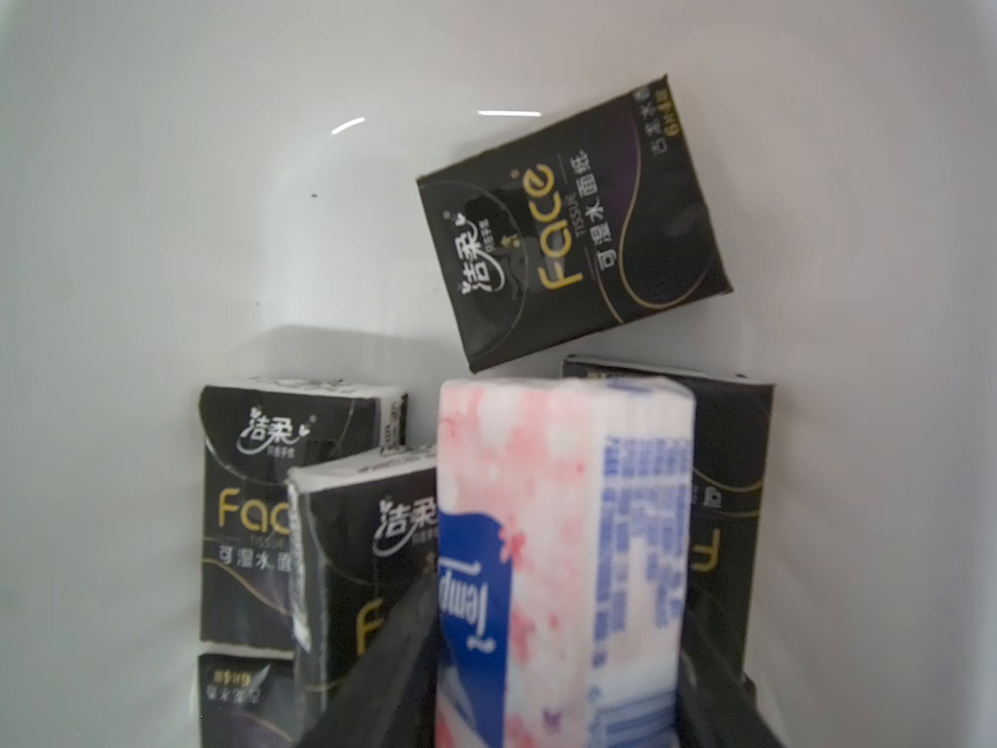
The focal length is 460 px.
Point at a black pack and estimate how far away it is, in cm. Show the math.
Position in the image: (570, 219)
Edges: (441, 265), (698, 184)
Size in pixels = √((698 − 441)² + (265 − 184)²) = 269 px
Physical size ≈ 6.1 cm
Distance = focal length × physical size / size in pixels = 460 × 6.1 / 269 = 10.4 cm
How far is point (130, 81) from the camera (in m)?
0.096
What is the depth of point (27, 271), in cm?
8.8
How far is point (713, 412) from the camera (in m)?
0.103
